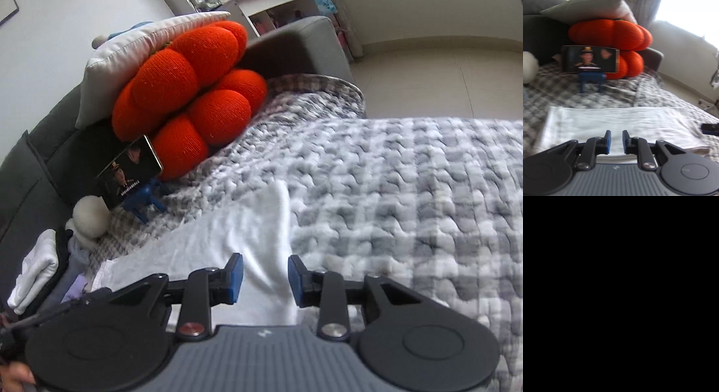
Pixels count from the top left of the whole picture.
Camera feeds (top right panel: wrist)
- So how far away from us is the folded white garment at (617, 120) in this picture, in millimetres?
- 227 millimetres.
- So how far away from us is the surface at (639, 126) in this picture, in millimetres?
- 222 millimetres.
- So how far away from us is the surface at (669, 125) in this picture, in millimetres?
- 240 millimetres.
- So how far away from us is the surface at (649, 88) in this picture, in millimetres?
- 438 millimetres.
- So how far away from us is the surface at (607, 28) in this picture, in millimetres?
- 317 millimetres.
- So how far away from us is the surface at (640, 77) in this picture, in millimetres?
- 503 millimetres.
